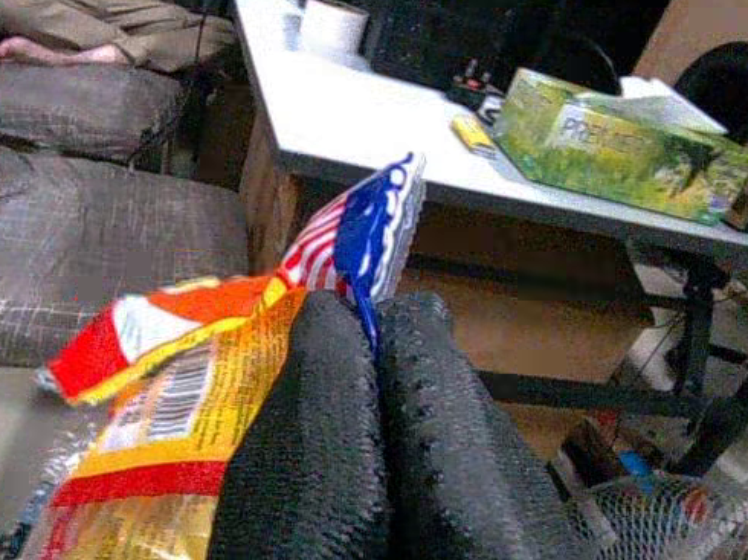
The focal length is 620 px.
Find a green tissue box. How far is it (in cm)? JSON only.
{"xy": [614, 139], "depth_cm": 49.9}
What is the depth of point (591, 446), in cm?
121.3
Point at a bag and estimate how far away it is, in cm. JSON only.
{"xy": [162, 458], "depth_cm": 12.3}
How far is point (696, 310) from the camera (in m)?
0.769
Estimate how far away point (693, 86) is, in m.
0.638
